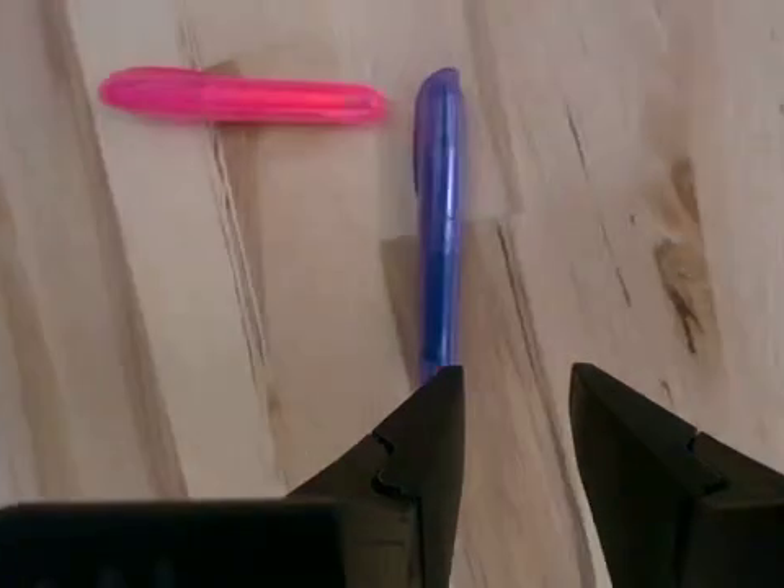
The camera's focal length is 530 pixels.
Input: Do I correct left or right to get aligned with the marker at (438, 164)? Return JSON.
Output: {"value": "left"}
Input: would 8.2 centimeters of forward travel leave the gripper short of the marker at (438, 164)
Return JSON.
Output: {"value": false}
